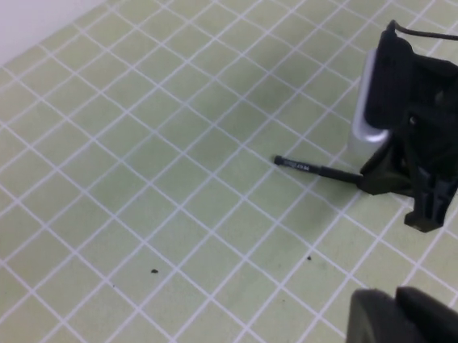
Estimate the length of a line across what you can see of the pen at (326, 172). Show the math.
Real size ~ 8.5 cm
Edges: (274, 160), (360, 180)
Size in pixels = sqrt((360 - 274)**2 + (180 - 160)**2) = 88 px
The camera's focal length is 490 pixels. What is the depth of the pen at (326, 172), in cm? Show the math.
Distance from the camera = focal length * real size / size in pixels = 490 * 8.5 / 88 = 47.3 cm
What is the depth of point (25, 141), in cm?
49.4
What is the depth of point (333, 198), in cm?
47.1
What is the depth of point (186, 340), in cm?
40.3
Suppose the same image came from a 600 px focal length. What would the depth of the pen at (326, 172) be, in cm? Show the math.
Distance from the camera = focal length * real size / size in pixels = 600 * 8.5 / 88 = 58.0 cm
